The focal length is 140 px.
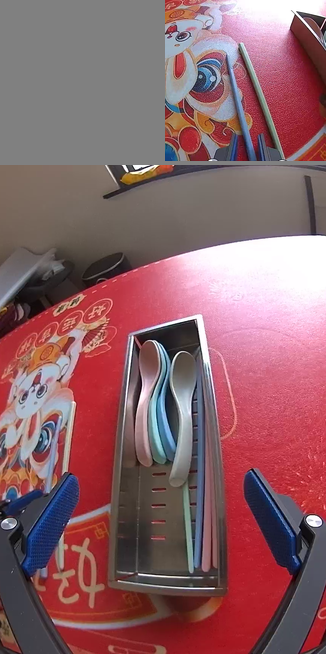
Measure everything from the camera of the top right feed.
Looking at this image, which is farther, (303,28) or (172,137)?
(303,28)

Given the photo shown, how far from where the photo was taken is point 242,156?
0.374 ft

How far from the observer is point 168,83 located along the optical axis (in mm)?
153

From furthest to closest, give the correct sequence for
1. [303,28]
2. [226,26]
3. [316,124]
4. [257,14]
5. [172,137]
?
[257,14] → [226,26] → [303,28] → [316,124] → [172,137]

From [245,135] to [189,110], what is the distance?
6.5 cm

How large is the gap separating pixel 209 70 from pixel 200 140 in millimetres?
87

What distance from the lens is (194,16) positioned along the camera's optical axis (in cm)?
25.3

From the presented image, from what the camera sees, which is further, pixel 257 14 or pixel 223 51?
pixel 257 14

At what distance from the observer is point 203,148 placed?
114mm

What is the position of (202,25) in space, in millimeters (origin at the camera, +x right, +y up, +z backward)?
(-78, 103, -231)

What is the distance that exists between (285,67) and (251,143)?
0.113m

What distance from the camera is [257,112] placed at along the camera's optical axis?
14.2 centimetres

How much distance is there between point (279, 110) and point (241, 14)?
212 mm

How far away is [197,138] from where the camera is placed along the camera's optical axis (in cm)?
12.0

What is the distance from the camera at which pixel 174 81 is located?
156 mm

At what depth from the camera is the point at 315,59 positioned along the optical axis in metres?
0.191

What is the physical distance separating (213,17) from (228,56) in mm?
124

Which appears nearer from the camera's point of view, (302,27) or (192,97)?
(192,97)

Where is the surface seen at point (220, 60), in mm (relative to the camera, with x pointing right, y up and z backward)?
(-34, 27, -181)

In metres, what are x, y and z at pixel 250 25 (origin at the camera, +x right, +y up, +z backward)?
(0.009, 0.104, -0.241)

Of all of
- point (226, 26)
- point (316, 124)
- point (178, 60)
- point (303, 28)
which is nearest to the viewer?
point (316, 124)

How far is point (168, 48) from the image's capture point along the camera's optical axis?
0.624 ft

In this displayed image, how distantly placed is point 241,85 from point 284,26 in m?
0.172
